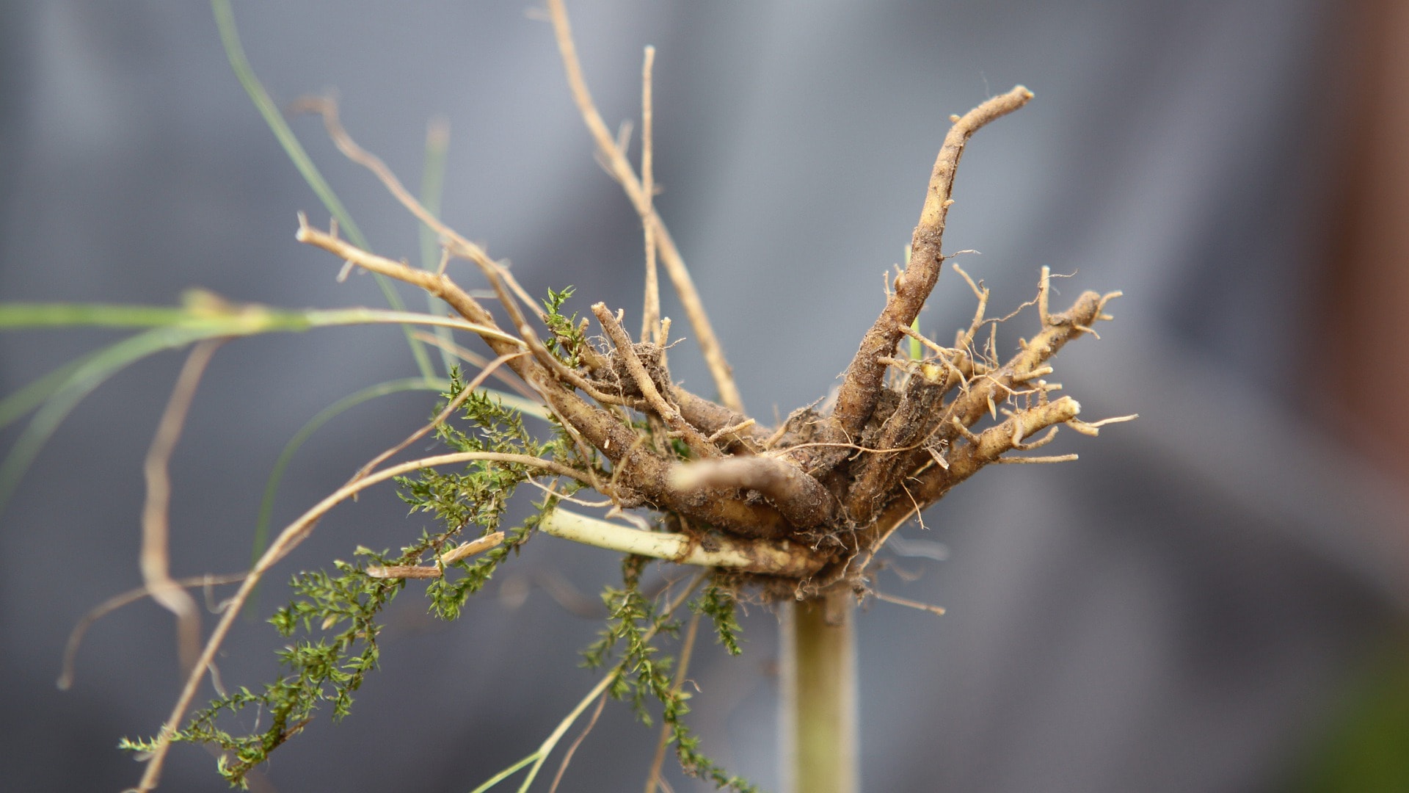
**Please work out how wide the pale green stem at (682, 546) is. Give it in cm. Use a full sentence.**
The pale green stem at (682, 546) measures 0.4 centimeters across.

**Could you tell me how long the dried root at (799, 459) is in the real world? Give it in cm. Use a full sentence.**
Taking its longest dimension, the dried root at (799, 459) measures about 11.7 centimeters.

